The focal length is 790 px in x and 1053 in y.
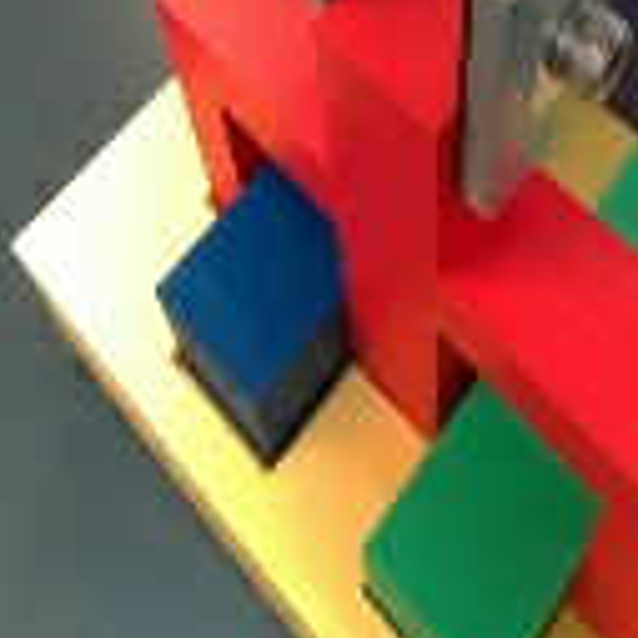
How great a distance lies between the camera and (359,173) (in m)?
0.160

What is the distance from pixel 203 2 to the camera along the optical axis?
0.195 m

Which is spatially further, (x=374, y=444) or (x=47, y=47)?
(x=47, y=47)

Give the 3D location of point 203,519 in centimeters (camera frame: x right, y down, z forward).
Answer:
(-3.7, 4.9, 26.4)

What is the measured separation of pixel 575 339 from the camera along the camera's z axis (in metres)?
0.149

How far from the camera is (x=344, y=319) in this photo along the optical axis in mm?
203

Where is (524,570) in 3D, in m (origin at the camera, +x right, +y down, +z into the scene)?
(0.045, 0.041, 0.169)

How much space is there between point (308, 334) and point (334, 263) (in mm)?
16

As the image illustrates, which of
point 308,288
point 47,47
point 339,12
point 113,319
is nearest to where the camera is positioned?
point 339,12

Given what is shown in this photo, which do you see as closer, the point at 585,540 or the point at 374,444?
the point at 585,540

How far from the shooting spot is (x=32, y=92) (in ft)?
1.102

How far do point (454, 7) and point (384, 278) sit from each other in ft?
0.173

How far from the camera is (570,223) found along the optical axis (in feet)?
0.520

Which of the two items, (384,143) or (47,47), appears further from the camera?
(47,47)

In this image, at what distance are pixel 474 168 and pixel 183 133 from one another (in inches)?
5.53

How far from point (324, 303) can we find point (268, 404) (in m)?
0.023

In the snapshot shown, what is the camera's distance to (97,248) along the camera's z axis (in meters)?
0.240

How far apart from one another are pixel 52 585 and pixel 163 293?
4.04 inches

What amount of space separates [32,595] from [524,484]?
166 millimetres

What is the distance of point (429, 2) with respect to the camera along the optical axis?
141 mm

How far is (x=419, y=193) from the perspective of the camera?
144 mm

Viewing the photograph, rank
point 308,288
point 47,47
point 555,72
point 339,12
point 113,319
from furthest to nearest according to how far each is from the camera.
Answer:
point 47,47 > point 113,319 > point 308,288 > point 339,12 > point 555,72

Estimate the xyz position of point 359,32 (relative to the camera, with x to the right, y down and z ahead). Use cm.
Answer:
(0.7, -3.9, 14.0)
